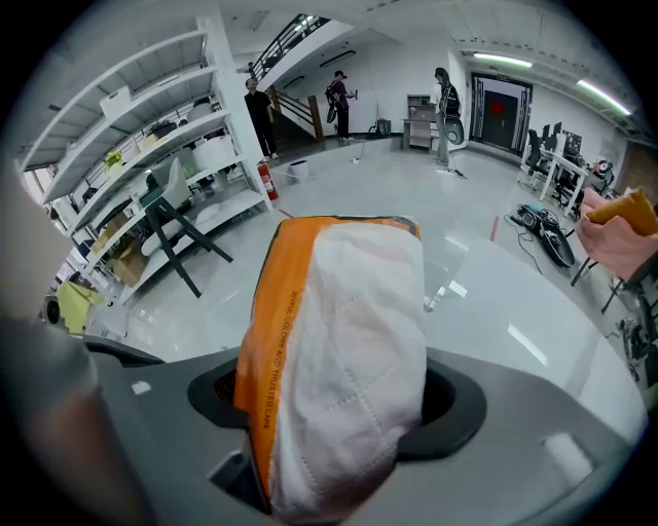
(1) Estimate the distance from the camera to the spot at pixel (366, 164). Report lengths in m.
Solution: 2.15 m
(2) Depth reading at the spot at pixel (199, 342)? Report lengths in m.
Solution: 0.65 m
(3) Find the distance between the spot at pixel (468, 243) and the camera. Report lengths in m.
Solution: 0.78 m
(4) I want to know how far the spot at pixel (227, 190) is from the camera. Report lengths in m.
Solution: 1.58 m
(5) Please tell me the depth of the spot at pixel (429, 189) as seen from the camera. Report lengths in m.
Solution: 1.33 m
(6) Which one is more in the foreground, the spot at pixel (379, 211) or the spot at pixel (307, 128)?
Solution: The spot at pixel (379, 211)
